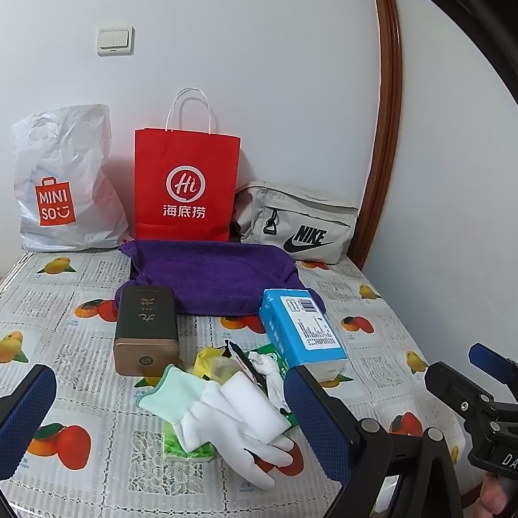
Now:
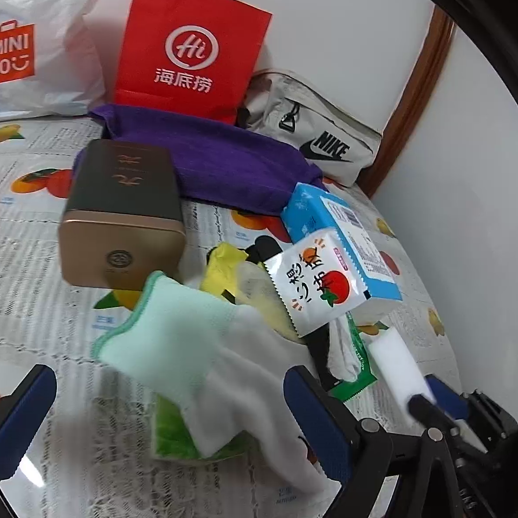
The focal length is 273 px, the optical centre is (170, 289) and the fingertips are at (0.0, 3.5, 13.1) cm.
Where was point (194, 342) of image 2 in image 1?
[182, 399]
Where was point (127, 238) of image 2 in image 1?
[149, 349]
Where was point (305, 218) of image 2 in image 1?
[270, 315]
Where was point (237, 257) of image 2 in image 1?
[214, 354]
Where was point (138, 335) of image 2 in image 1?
[155, 398]
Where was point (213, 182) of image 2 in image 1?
[203, 302]
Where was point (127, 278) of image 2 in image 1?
[151, 370]
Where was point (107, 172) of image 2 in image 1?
[135, 312]
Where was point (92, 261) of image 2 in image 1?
[131, 363]
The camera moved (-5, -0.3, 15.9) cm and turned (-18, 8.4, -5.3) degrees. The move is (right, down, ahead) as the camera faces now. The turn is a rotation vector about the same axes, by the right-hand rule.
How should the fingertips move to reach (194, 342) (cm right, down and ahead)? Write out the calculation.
In image 1: (182, 399)
Lens distortion: small
Corrected for the turn = (182, 399) rotated by (18, -8.4, 5.3) degrees = (136, 307)
Parallax in x = 136 - 194 = -58 px
Pixels from centre = 136 - 170 = -34 px
Depth = (focal length * move right - pixels from centre * move ahead) / parallax = (273 * (-5) - (-34) * 15.9) / (-58) = (-1365 - (-540.6)) / (-58) = -824.4 / (-58) = 14.2 cm
Right of the camera = (x - centre x) * depth / focal length = (194 - 170) * 14.2 / 273 = 1.2 cm
Down from the camera = (y - centre y) * depth / focal length = (342 - 289) * 14.2 / 273 = 2.8 cm
From the fingertips = (right, down, depth) - fingertips = (1.2, 2.8, 14.2) - (0.0, 3.5, 13.1) = (1.2, -0.7, 1.1) cm
Would the fingertips close on that exact spot? maybe
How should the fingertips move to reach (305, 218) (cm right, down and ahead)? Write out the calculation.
In image 1: (270, 315)
Lens distortion: too large to triangulate
Depth by eye: about 26.3 cm
Right of the camera: about 14.6 cm
Down from the camera: about -7.7 cm
From the fingertips = (right, down, depth) - fingertips = (14.6, -7.7, 26.3) - (0.0, 3.5, 13.1) = (14.6, -11.2, 13.2) cm
Would the fingertips close on that exact spot? no
